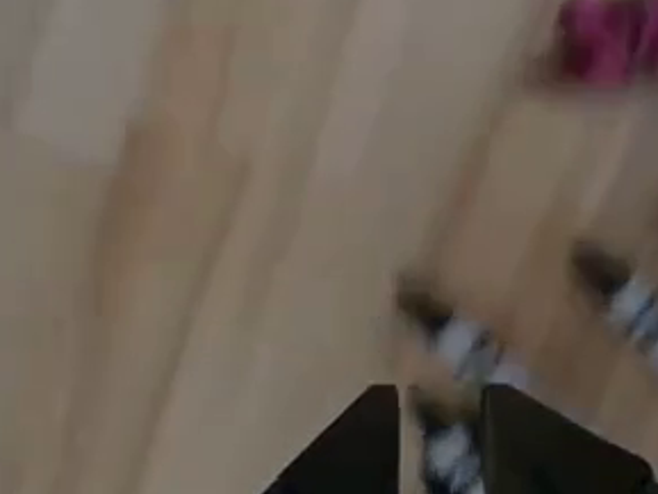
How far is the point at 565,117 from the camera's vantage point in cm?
13.5

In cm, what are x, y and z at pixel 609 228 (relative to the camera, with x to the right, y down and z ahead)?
(5.3, -0.3, 13.6)

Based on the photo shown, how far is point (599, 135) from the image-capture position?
0.134m

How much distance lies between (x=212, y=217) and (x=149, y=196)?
0.014m

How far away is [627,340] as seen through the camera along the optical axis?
13.8 cm

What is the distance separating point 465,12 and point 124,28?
0.065 m

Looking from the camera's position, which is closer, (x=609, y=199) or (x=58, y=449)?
(x=609, y=199)

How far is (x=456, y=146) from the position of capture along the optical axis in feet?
0.457

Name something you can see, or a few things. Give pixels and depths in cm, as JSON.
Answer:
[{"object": "grey-white crayon", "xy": [467, 344], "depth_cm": 14.2}]

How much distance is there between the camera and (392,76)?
5.50 inches

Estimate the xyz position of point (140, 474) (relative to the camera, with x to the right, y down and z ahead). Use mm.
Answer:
(-41, 49, 159)

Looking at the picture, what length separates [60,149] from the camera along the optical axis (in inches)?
6.02

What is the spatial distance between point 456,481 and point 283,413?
0.038 m

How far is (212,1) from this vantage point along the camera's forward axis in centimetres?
14.4

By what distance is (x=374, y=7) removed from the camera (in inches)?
5.46

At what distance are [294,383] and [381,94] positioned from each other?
6.0cm
